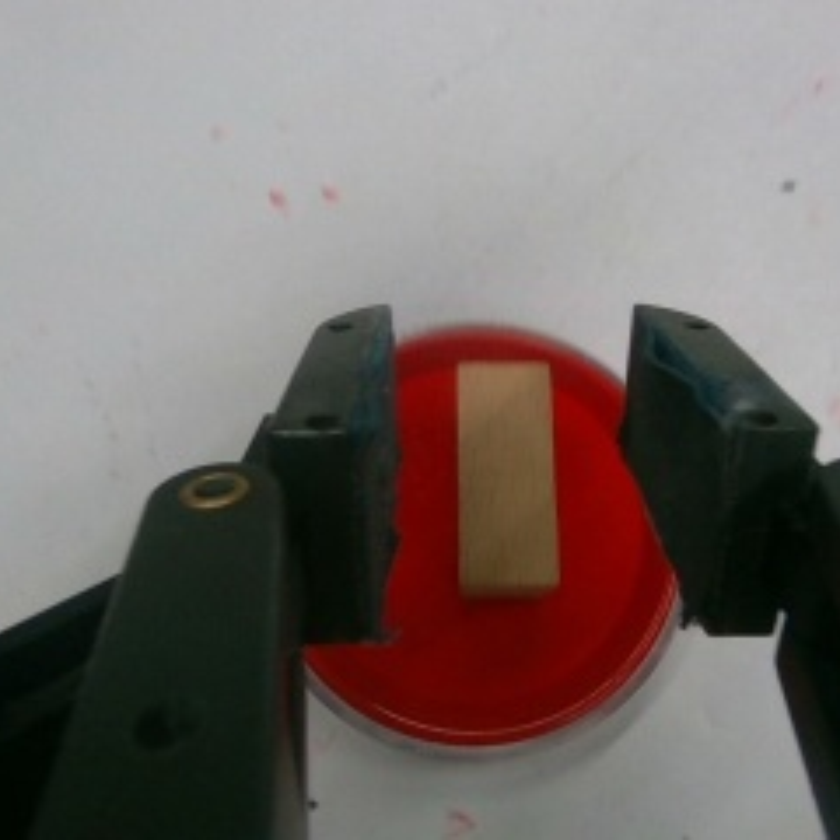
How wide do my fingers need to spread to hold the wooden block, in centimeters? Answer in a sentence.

For the wooden block, the width is 1.7 cm.

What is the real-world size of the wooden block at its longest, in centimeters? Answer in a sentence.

The estimate for the length of the wooden block is 4.2 cm.

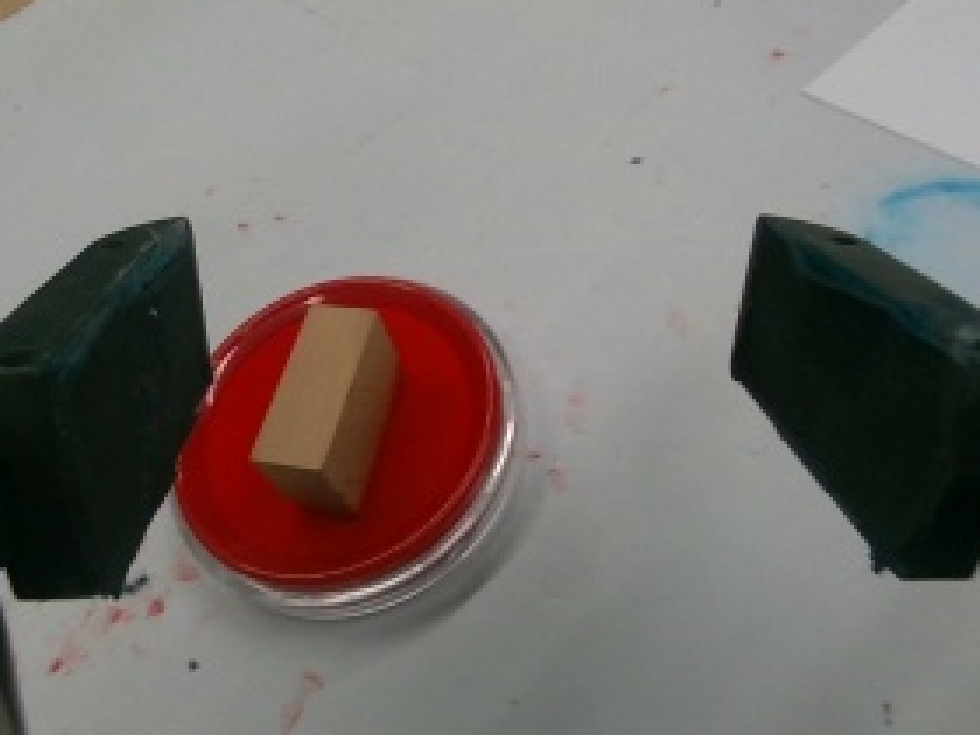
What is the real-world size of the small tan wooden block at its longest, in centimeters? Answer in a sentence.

The estimate for the length of the small tan wooden block is 4.1 cm.

